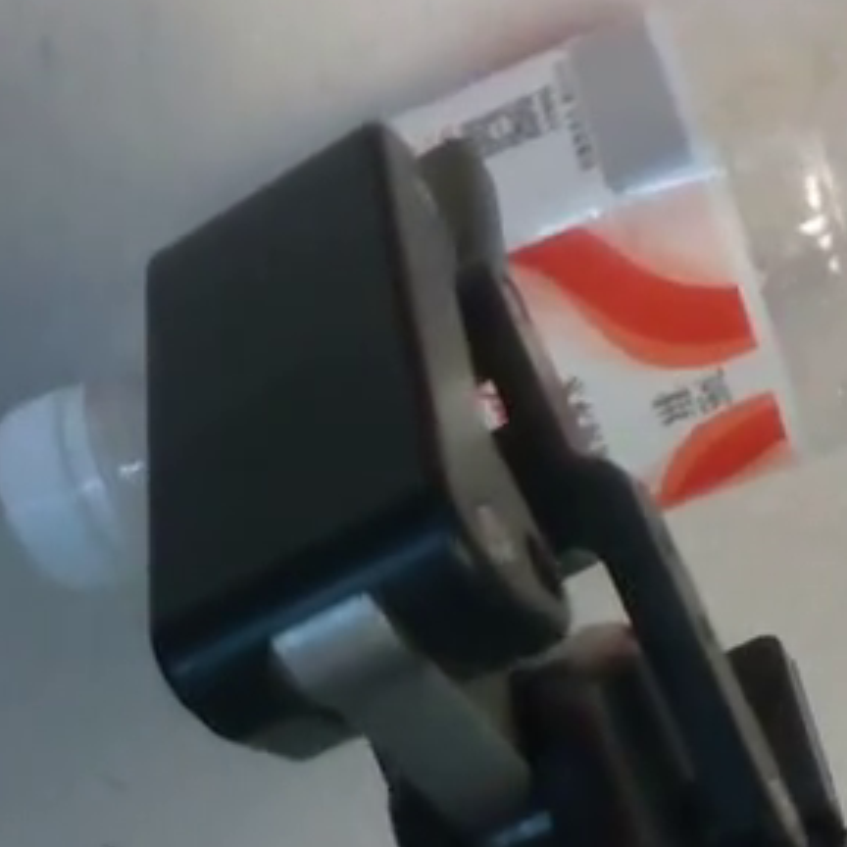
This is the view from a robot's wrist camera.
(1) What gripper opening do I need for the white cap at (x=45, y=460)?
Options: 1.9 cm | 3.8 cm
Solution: 1.9 cm
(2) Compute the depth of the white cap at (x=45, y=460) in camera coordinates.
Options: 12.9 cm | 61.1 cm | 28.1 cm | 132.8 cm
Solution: 28.1 cm
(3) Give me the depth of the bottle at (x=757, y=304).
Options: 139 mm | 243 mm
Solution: 243 mm
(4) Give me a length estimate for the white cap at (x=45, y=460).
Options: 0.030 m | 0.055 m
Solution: 0.030 m
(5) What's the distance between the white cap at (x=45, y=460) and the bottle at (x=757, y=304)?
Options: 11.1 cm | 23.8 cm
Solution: 11.1 cm
